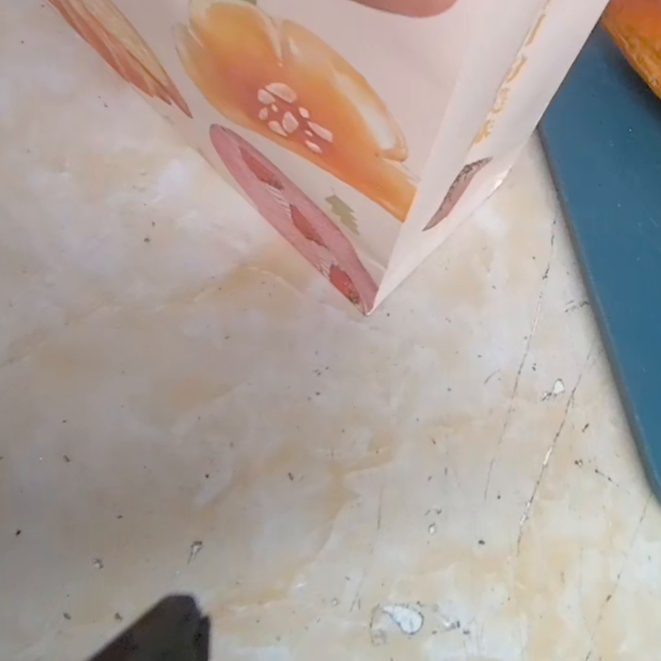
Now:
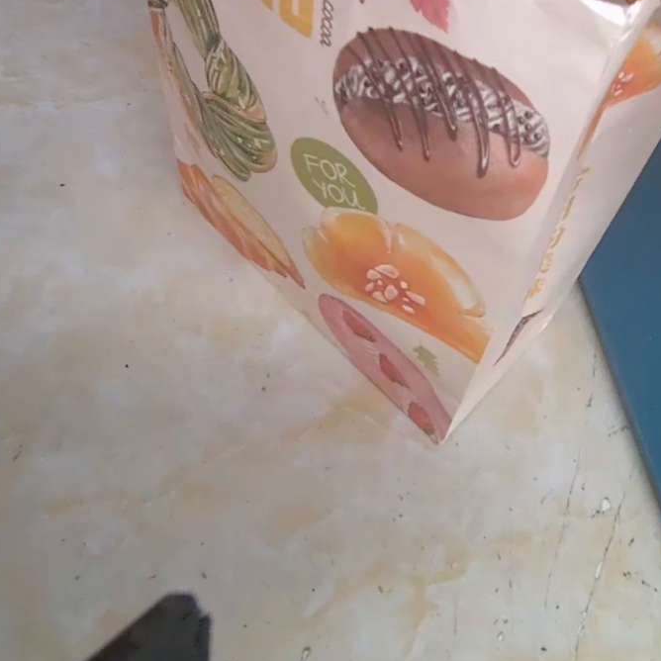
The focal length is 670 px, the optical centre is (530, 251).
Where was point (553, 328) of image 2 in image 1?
[507, 187]
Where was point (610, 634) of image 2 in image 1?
[556, 526]
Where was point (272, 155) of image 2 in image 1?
out of view
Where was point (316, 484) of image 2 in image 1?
[213, 355]
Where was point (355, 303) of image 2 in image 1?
[252, 137]
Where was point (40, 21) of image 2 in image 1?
out of view
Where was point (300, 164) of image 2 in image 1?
out of view
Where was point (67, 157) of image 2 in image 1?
out of view
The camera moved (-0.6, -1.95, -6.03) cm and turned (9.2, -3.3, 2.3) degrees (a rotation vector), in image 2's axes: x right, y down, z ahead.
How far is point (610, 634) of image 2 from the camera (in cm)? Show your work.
Same point in image 1: (556, 526)
Lens distortion: small, but non-square pixels can throw off triangulation
Depth by eye ≈ 34.2 cm
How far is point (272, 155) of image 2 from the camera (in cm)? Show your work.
Same point in image 1: out of view, so can't triangulate
Depth by eye ≈ 28.4 cm
